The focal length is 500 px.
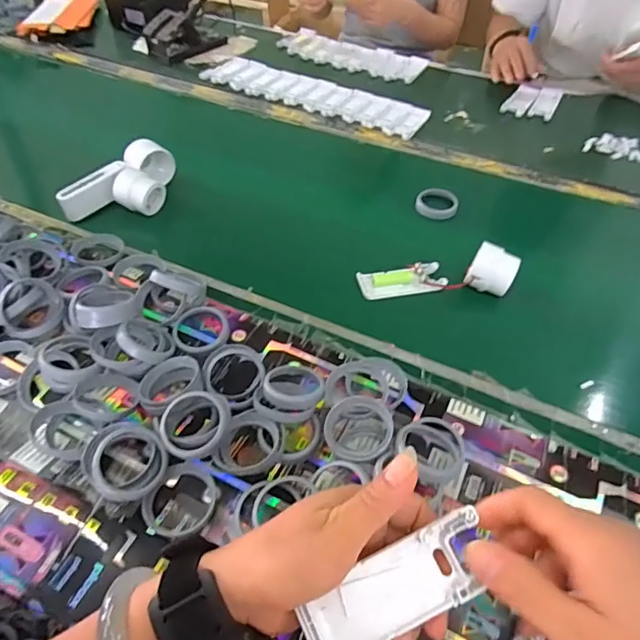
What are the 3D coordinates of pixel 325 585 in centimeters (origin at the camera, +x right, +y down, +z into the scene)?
(0.3, 13.1, 24.9)

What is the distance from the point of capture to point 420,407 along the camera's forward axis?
1.615 ft

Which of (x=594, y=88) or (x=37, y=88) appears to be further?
(x=37, y=88)

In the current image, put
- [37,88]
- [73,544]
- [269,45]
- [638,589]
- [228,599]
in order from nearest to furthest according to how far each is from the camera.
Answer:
[638,589]
[228,599]
[73,544]
[269,45]
[37,88]

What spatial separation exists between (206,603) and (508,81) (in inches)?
38.78

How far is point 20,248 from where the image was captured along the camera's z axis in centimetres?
58.1

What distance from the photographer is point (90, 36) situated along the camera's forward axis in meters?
1.089

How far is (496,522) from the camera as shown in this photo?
10.76 inches

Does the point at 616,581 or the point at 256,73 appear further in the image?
the point at 256,73

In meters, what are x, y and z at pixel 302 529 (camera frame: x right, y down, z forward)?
(-0.009, 0.104, 0.251)

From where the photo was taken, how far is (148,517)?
1.374 feet

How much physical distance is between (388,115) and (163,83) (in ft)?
1.425

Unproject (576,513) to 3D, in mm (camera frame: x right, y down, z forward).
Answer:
(124, 93, 244)

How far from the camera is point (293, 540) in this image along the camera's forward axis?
0.246 meters

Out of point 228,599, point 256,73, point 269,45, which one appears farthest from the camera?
point 269,45

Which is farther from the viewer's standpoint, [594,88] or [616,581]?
[594,88]

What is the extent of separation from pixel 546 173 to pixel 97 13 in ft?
3.447

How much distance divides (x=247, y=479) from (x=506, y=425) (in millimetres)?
248

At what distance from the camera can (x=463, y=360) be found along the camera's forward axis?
1.929m

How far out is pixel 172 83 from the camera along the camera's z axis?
962 millimetres

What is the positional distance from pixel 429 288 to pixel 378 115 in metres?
0.412

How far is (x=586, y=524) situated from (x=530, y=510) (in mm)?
27

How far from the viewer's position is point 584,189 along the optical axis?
76.6 cm
